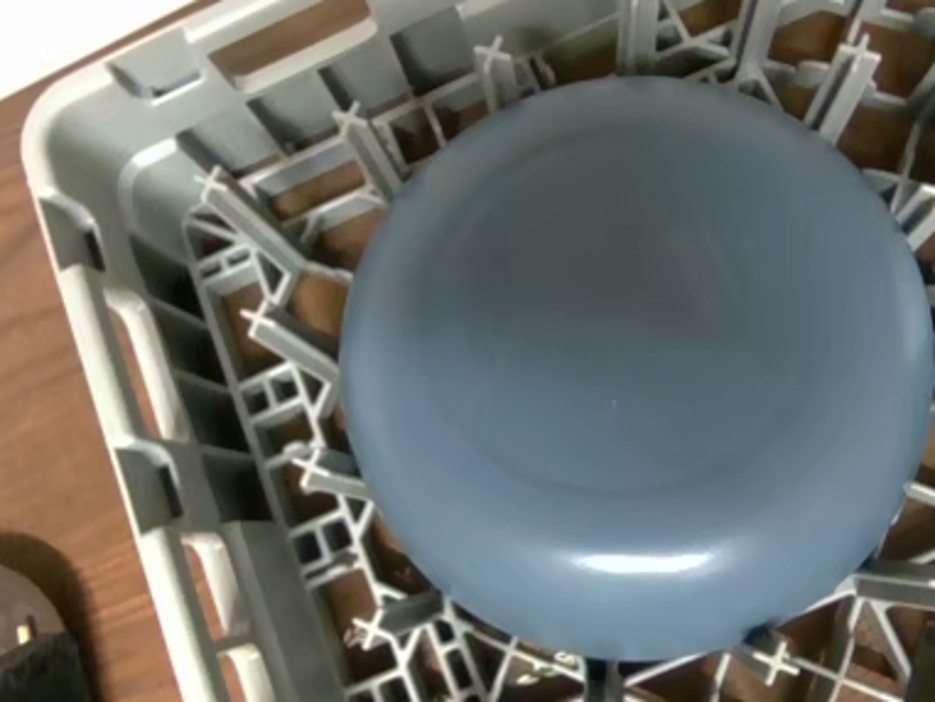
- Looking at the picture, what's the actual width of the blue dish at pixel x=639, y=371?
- 6.9 inches
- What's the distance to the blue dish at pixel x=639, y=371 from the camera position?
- 8.9 inches
